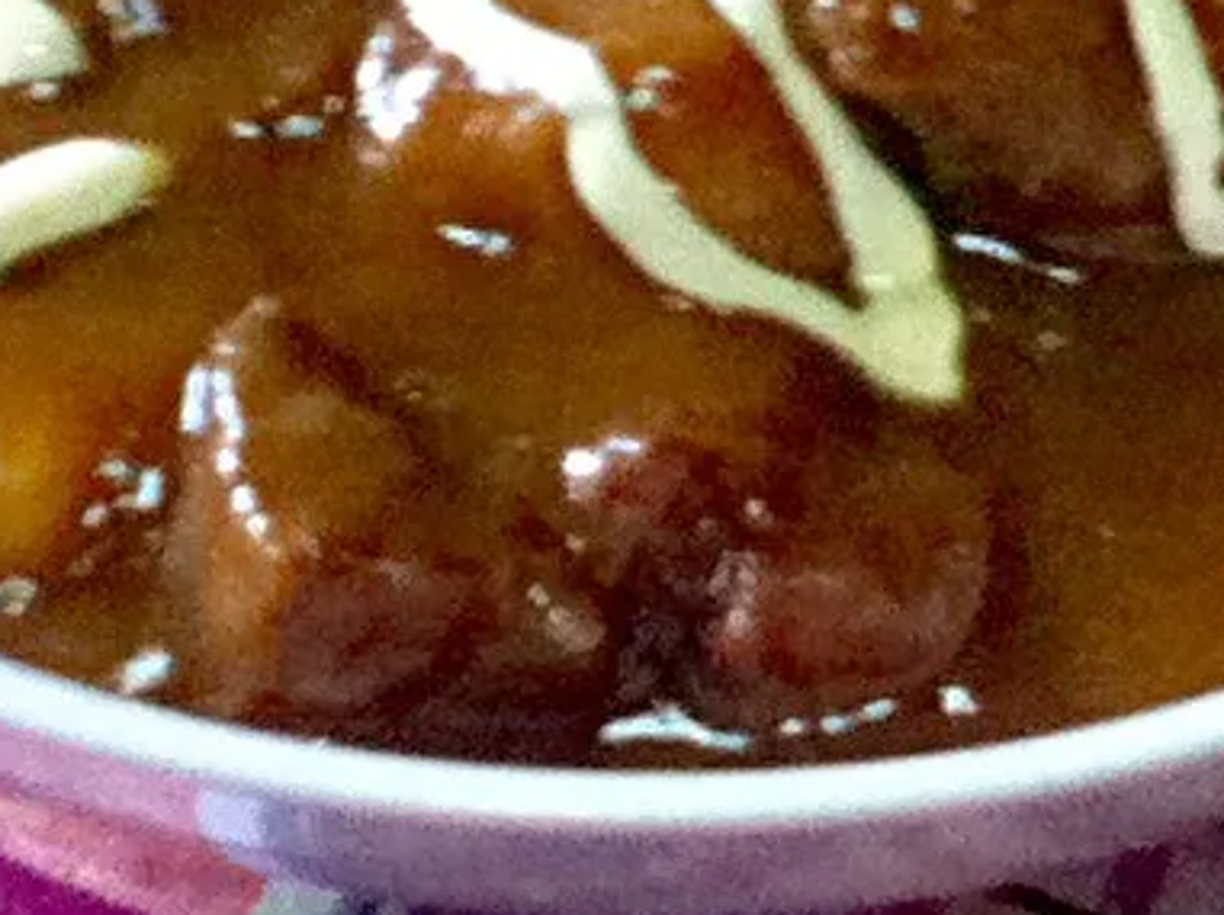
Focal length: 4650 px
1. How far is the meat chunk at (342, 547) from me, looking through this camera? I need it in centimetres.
30.7 centimetres.
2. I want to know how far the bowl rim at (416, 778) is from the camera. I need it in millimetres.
282 millimetres.
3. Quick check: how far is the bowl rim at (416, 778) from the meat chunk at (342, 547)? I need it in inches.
1.1 inches.
